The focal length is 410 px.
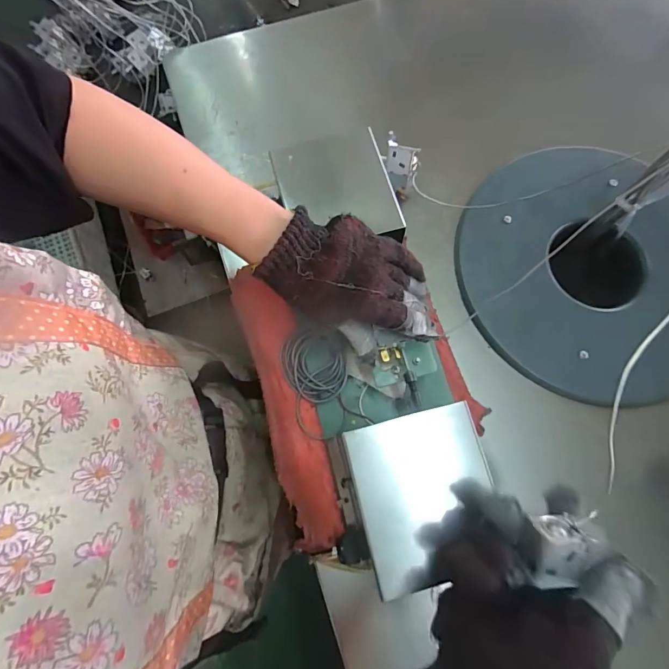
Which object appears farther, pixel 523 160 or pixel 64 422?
pixel 523 160

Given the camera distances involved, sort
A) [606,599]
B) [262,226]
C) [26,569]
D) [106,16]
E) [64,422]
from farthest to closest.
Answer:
[106,16] > [262,226] > [606,599] > [64,422] > [26,569]

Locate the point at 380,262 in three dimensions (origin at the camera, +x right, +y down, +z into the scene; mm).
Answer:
(38, -61, 335)

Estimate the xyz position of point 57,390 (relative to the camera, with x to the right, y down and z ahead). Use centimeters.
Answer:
(-13.4, 2.6, 20.4)

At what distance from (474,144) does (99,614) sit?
0.746 m

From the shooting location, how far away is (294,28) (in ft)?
1.852

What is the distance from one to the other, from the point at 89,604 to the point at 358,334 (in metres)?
0.252

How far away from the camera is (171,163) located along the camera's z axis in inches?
12.23

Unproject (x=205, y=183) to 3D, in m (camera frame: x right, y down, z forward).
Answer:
(-0.102, -0.120, 0.319)

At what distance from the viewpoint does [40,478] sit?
19.5 cm

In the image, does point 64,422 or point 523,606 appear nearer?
point 64,422

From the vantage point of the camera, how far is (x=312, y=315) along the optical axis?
35.4 cm

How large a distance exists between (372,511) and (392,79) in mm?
622

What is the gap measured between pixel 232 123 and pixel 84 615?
2.239 feet

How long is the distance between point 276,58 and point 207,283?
837 millimetres

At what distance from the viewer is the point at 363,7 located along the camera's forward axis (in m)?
0.576

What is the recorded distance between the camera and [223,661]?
115.3 cm

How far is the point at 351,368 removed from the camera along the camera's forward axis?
438 millimetres

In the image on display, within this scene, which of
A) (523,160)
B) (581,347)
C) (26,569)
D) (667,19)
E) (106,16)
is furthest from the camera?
(106,16)

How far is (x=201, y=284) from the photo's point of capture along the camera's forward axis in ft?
4.351

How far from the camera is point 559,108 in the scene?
0.645 metres

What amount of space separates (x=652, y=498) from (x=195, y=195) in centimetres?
53.4

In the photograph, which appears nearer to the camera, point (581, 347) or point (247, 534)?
point (247, 534)
